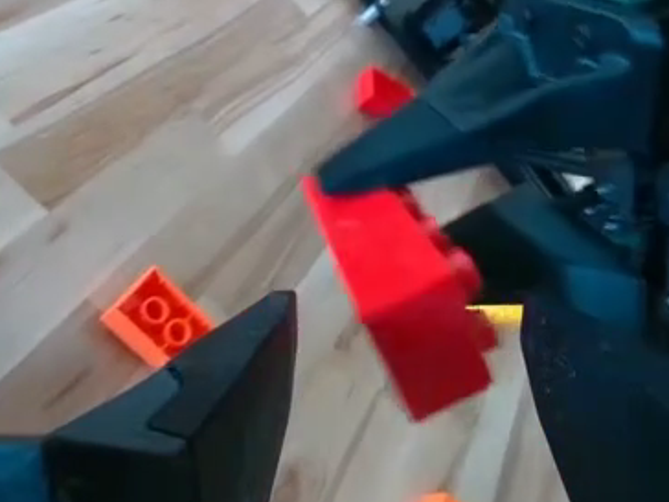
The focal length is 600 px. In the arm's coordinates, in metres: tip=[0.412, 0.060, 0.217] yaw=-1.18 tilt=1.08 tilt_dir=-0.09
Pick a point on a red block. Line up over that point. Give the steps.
Red block: at (408, 276)
Spot straight below the gripper: (421, 322)
Gap right in the picture ~ -0.003 m
Gap up in the picture ~ 0.009 m
Picture right, in the arm's axes = (cos(yaw), sin(yaw)) = (cos(-1.18), sin(-1.18)) = (0.381, -0.925)
Picture up, in the arm's axes = (-sin(yaw), cos(yaw)) = (0.925, 0.381)
Move = gap right * picture right + gap up * picture up = -0.003 * (0.381, -0.925) + 0.009 * (0.925, 0.381) = (0.007, 0.006) m
New position = tip + move = (0.412, 0.060) + (0.007, 0.006) = (0.419, 0.066) m
Length of the move = sqrt(0.007**2 + 0.006**2) = 0.009 m
Lined up to begin with (within 0.02 m)? 0.009 < 0.02, so yes
